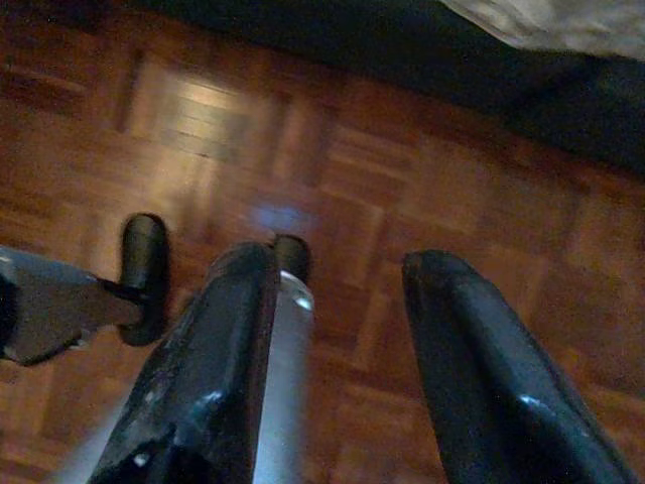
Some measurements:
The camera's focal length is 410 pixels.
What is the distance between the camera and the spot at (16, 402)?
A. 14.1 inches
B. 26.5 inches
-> B
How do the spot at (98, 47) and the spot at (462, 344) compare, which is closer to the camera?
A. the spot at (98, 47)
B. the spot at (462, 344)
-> B
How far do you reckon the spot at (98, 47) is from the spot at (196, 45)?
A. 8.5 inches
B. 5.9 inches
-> B
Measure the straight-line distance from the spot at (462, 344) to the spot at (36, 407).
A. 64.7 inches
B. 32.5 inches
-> B
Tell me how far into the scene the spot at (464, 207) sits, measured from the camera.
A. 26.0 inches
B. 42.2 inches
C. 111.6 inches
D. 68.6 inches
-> A
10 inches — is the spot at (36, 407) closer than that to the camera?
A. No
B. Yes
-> A
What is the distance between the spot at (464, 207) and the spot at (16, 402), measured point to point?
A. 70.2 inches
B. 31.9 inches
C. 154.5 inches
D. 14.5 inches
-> B
